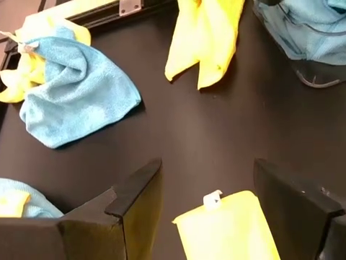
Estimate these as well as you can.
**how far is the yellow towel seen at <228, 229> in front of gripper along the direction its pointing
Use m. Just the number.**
0.112

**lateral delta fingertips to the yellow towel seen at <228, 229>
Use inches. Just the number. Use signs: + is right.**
1.4

